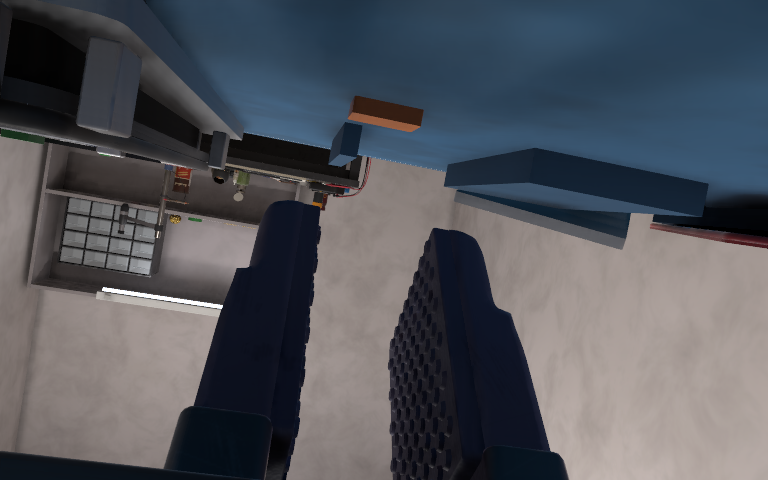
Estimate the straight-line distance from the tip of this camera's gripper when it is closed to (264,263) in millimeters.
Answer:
34

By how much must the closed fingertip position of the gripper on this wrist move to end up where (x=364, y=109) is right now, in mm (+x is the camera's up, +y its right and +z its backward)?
(37, 1, 4)

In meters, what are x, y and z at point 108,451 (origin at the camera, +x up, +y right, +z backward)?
(-1.027, -1.338, -2.917)

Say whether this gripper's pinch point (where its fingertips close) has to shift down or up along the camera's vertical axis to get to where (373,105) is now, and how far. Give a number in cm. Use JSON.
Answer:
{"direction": "up", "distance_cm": 3.8}

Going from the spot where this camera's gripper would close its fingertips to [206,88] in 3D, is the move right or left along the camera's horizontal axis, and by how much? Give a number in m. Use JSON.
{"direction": "left", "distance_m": 0.037}

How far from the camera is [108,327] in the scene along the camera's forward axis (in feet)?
9.43

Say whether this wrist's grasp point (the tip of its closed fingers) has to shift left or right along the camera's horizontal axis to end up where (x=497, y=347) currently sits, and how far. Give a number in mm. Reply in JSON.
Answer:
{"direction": "right", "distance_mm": 24}

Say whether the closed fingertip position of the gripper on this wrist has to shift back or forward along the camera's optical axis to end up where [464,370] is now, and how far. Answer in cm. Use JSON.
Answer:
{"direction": "back", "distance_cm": 3.9}

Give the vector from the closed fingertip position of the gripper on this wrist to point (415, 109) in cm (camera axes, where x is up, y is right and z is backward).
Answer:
(3.7, 1.2, 0.2)

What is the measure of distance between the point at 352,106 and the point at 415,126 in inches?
0.56

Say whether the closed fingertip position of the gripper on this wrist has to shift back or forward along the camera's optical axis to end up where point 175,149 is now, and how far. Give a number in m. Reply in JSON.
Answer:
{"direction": "forward", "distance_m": 0.036}

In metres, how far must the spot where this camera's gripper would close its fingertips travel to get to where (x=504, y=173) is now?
0.07

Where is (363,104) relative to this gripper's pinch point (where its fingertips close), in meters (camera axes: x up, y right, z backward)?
(0.038, 0.001, 0.004)

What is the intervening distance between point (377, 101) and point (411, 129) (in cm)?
1.2

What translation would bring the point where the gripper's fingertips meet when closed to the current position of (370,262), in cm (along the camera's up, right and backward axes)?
(-10.4, -6.3, -290.2)

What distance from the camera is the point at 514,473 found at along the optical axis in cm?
7.8

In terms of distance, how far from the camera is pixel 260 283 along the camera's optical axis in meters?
0.10

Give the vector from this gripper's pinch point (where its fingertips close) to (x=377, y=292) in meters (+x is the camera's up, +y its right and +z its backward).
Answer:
(-0.257, -0.027, -2.919)

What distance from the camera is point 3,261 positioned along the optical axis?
7.890ft
